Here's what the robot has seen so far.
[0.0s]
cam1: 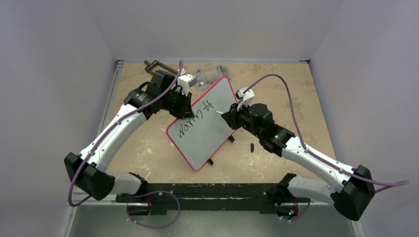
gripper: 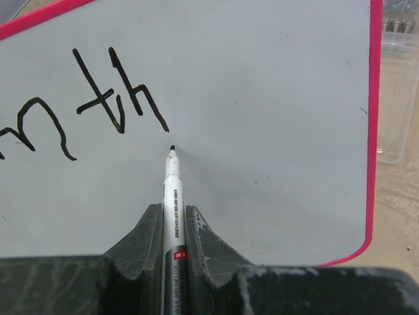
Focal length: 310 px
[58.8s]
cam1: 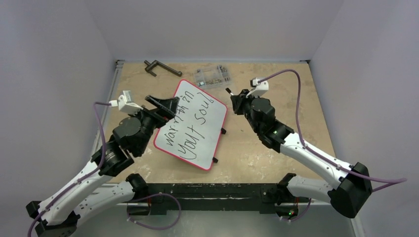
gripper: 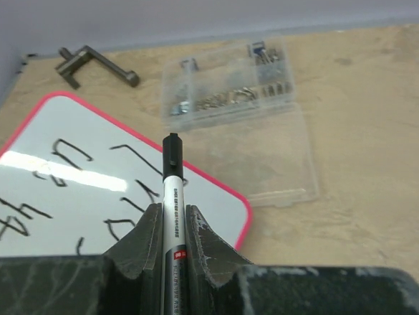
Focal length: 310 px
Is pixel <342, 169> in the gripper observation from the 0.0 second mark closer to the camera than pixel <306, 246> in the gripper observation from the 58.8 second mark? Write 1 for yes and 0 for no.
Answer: 1
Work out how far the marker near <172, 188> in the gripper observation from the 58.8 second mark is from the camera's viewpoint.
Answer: 14.9 centimeters.
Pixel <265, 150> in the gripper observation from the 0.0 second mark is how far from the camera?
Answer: 20.3 centimeters.
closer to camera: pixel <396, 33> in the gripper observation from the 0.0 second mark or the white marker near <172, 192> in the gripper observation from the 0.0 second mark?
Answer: The white marker near <172, 192> in the gripper observation from the 0.0 second mark.
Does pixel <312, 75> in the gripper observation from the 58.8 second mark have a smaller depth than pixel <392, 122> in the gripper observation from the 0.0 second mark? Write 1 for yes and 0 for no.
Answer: 0
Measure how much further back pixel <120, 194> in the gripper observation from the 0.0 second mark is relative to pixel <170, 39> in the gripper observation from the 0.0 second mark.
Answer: 4.6 centimeters.
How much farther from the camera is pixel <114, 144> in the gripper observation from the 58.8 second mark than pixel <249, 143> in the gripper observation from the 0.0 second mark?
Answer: 14.7 centimeters.
